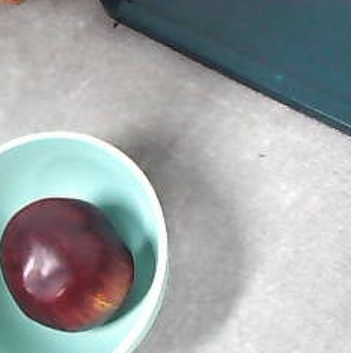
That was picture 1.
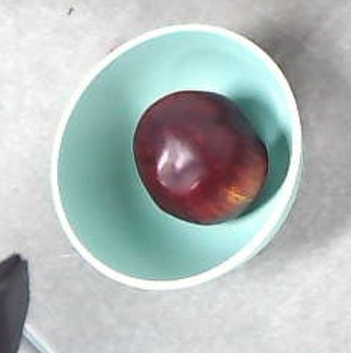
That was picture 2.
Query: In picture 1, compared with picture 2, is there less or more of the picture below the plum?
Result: less
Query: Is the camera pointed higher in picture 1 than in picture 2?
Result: yes
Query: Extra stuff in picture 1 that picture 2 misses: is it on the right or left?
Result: right
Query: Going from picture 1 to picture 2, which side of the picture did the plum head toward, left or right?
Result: right
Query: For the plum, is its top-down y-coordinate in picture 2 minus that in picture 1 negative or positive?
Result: negative
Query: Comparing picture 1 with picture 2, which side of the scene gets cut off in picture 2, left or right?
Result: right
